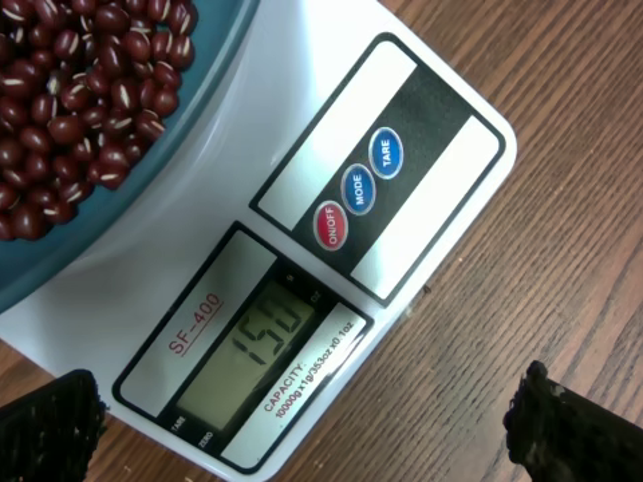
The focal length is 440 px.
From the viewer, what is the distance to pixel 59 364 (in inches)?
5.17

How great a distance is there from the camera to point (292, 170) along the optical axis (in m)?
0.133

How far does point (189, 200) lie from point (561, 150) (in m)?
0.133

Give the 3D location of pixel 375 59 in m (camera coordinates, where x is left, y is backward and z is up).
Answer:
(-0.016, -0.133, 0.055)

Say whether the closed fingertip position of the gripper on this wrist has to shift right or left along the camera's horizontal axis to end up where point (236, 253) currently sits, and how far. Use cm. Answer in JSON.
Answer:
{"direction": "left", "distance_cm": 2.4}

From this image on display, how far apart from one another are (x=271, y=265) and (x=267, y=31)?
0.070m

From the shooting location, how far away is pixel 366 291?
5.61 inches

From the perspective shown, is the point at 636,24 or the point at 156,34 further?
the point at 636,24

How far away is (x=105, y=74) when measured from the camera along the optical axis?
10.2cm

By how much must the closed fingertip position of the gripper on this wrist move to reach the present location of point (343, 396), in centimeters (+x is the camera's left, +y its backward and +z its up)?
(-1.0, -6.6, -2.4)

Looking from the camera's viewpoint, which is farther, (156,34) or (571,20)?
(571,20)

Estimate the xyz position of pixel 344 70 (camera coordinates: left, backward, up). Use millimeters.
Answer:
(-7, -132, 52)

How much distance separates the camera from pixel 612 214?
0.533 feet

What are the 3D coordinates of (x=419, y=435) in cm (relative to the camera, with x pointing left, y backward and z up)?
(-3.7, -16.4, -7.3)

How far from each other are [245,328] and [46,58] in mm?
89

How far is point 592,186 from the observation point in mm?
161

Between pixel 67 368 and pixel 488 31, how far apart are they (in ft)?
0.592

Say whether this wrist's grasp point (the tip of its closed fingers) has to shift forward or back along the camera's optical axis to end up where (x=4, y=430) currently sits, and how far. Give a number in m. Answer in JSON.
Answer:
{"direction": "back", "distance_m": 0.028}

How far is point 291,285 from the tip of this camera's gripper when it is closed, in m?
0.048

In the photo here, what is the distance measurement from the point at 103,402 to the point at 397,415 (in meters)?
0.102

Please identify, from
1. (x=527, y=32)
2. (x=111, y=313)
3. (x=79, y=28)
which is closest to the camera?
(x=79, y=28)

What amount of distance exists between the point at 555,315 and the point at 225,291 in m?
0.122

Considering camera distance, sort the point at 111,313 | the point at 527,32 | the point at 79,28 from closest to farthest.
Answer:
the point at 79,28 < the point at 111,313 < the point at 527,32

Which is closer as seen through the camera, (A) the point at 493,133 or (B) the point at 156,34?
(B) the point at 156,34

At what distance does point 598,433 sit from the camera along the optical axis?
2.85 inches

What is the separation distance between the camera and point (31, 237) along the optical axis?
0.099m

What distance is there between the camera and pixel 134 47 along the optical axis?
0.337ft
